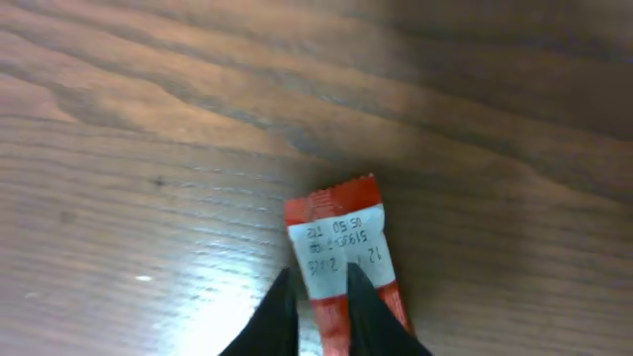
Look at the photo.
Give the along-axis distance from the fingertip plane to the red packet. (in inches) 0.6 in.
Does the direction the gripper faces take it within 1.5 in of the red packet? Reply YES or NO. YES.
